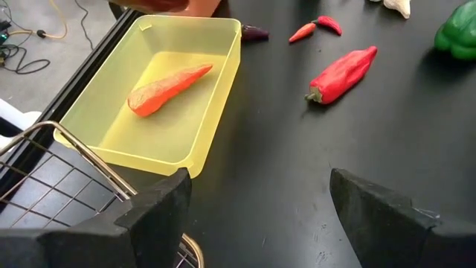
Input: Taking the top-left corner as the origin, which would have the maximum y pixel coordinate, the carrot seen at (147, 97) or the purple beet?
Output: the carrot
Input: If this photo were rotated 90 degrees clockwise, would the purple beet end up below or above the carrot?
Output: below
Input: Cutting away the image from the bottom up, is the carrot gone before the purple beet?
Output: yes
Input: If the purple beet were pushed straight away from the carrot, which way would it move from the camera's view, right or left?
Output: right
